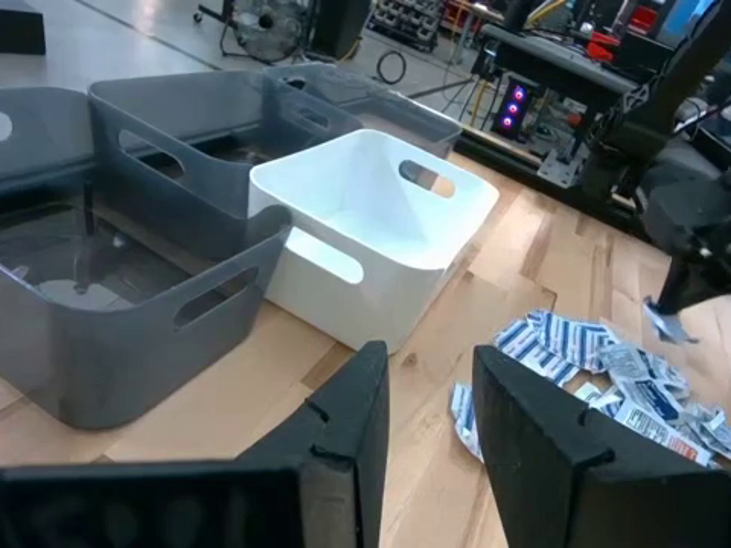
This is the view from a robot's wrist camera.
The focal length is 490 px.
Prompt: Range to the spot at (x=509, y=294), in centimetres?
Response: That's 46 centimetres.

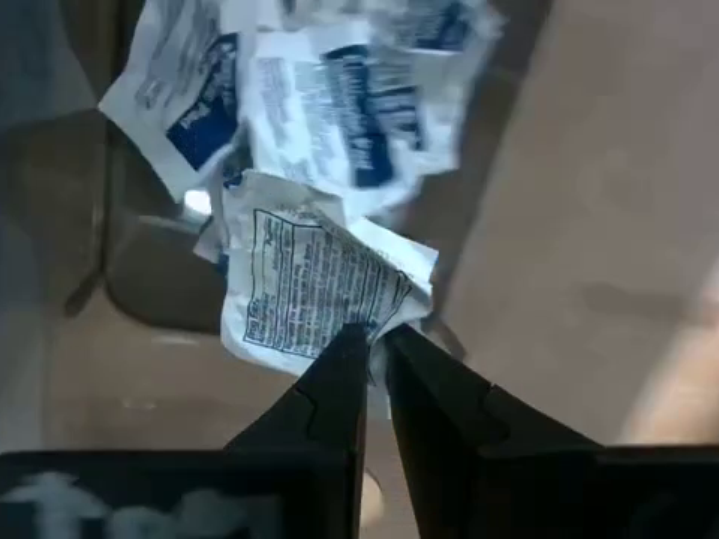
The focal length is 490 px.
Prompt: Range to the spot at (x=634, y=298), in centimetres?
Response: That's 21 centimetres.

